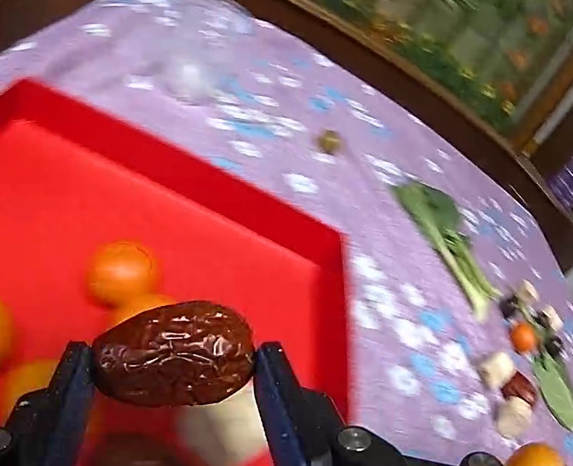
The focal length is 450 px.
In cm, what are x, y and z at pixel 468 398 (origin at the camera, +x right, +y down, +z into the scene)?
(15.3, 12.8, 32.1)

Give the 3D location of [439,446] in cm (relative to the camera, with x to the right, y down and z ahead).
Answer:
(11.2, 14.0, 26.8)

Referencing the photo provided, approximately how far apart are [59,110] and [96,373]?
0.20 metres

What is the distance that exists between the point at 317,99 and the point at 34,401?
1.713 ft

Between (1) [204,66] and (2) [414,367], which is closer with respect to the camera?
(2) [414,367]

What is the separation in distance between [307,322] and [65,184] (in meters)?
0.17

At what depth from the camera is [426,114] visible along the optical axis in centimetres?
143.8

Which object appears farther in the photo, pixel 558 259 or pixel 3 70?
pixel 558 259

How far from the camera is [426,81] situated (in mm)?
1365

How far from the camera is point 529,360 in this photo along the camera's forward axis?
437mm

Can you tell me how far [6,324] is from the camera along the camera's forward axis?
143 mm

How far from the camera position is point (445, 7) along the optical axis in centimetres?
130.0

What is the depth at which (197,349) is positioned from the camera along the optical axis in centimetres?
10.8

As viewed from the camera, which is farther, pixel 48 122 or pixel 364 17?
pixel 364 17

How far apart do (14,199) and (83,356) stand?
0.15 m

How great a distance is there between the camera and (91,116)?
0.803 feet

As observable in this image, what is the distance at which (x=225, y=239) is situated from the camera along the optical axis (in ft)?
0.91
